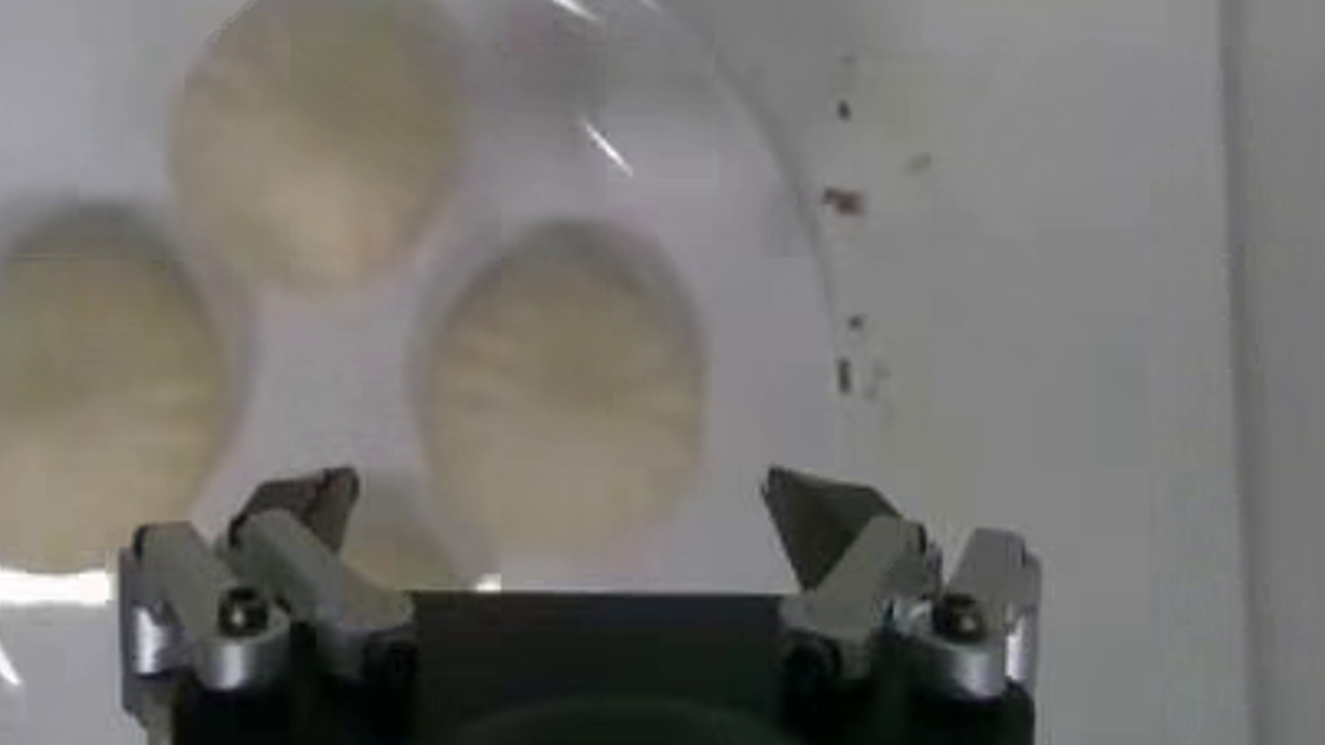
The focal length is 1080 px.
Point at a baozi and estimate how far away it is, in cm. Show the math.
Pixel: (561, 380)
Endpoints: (561, 225), (561, 555)
Span in the image = 555 - 225 = 330 px
Physical span: about 9.7 cm
Distance = focal length * physical span / span in the image = 1080 * 9.7 / 330 = 31.7 cm
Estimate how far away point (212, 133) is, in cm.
30.2
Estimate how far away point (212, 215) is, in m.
0.302
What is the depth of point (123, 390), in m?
0.278
